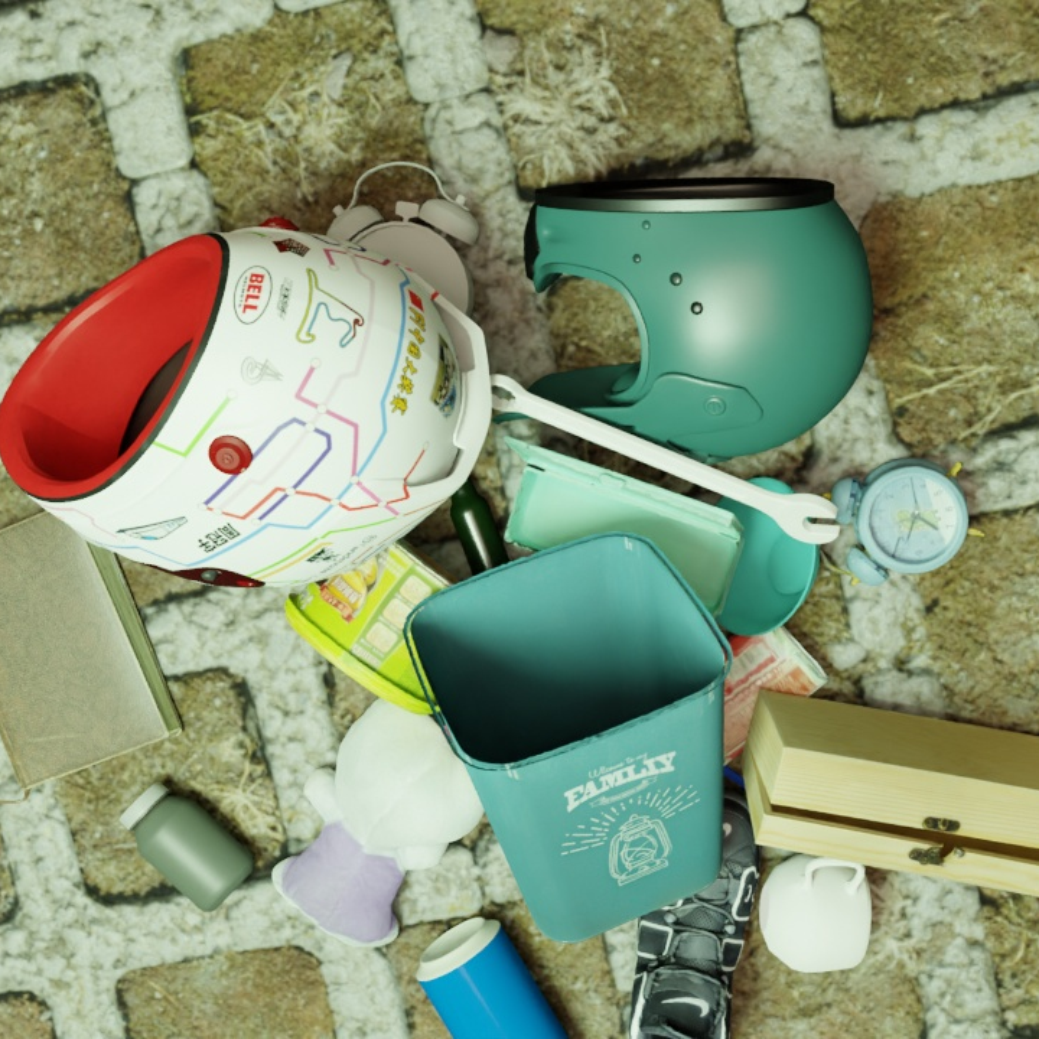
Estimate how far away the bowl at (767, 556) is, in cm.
102.1
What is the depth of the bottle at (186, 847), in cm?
109.8
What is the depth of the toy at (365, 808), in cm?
107.2
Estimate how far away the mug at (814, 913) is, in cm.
103.3
